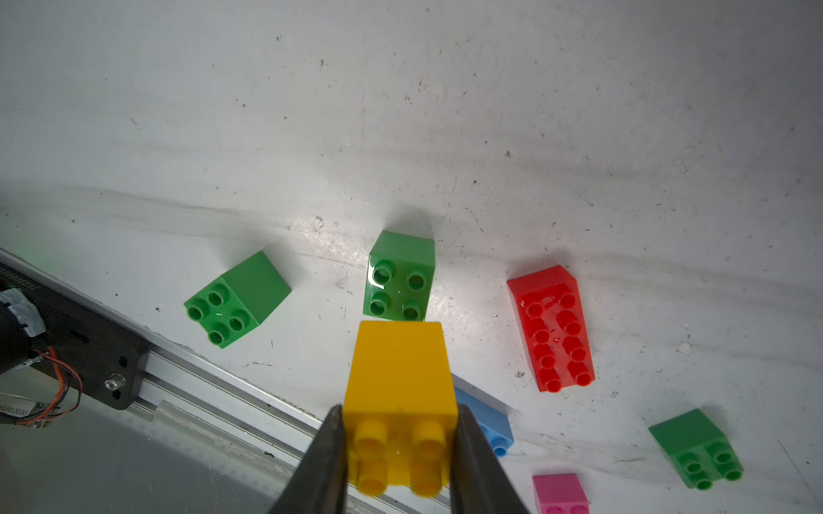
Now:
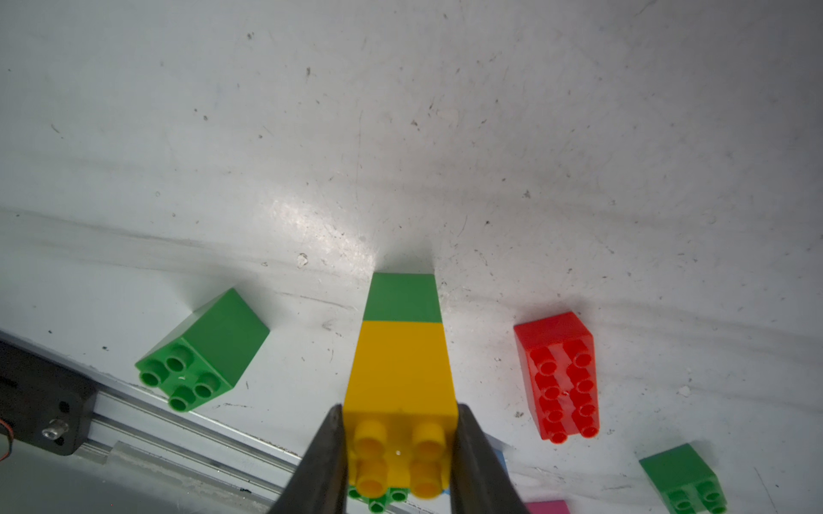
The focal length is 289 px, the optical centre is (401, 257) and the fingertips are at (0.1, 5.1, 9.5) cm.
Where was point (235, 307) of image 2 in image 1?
[262, 267]
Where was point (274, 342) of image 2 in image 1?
[295, 302]
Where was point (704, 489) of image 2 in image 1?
[714, 450]
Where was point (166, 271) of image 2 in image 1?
[210, 237]
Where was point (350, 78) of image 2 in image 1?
[354, 65]
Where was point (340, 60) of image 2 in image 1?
[346, 51]
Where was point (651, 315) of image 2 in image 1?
[638, 266]
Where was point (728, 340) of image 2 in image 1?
[720, 292]
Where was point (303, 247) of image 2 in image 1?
[319, 211]
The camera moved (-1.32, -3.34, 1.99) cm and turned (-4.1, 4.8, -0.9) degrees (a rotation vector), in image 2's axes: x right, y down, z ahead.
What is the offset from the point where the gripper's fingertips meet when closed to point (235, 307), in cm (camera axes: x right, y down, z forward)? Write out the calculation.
Match in image 1: (262, 267)
Lens distortion: small
Corrected for the turn = (262, 267) rotated by (4.1, -4.8, 0.9) degrees = (231, 244)
Disparity in y = 244 − 307 = -63 px
Pixels from centre = 244 − 257 = -13 px
Depth = (focal length × move down − pixels from centre × move ahead) ÷ disparity = (289 × (-3.34) − (-13) × 1.99) ÷ (-63) = (-965.26 − (-25.87)) ÷ (-63) = -939.39 ÷ (-63) = 14.9 cm
Right of the camera ≈ -8.5 cm
Down from the camera ≈ 2.4 cm
Offset = (right, down, depth) − fingertips = (-8.5, 2.4, 14.9) − (0.1, 5.1, 9.5) = (-8.6, -2.7, 5.4) cm
Would closing now pinch that exact spot? no
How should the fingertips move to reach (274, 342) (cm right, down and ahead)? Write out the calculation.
Match in image 1: (295, 302)
Lens distortion: small
Corrected for the turn = (295, 302) rotated by (4.1, -4.8, 0.9) degrees = (267, 280)
Disparity in y = 280 − 342 = -62 px
Pixels from centre = 280 − 257 = 23 px
Depth = (focal length × move down − pixels from centre × move ahead) ÷ disparity = (289 × (-3.34) − 23 × 1.99) ÷ (-62) = (-965.26 − 45.77) ÷ (-62) = -1011.03 ÷ (-62) = 16.3 cm
Right of the camera ≈ -7.1 cm
Down from the camera ≈ 4.5 cm
Offset = (right, down, depth) − fingertips = (-7.1, 4.5, 16.3) − (0.1, 5.1, 9.5) = (-7.2, -0.6, 6.8) cm
Would closing now pinch that exact spot? no
